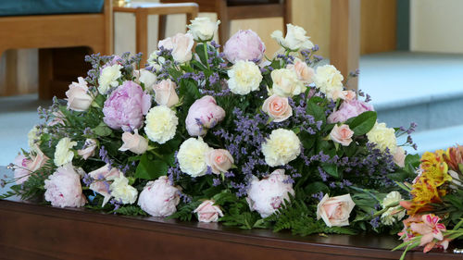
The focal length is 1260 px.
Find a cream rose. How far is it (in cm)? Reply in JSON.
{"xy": [293, 38], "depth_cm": 249.0}
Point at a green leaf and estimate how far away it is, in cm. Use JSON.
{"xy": [151, 168], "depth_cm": 241.9}
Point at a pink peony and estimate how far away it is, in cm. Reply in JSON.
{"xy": [126, 106], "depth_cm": 242.0}
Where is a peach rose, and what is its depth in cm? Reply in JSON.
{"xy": [335, 210], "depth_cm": 228.0}
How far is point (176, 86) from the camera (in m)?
2.489
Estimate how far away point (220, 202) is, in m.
2.362
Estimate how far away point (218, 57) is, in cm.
252.6
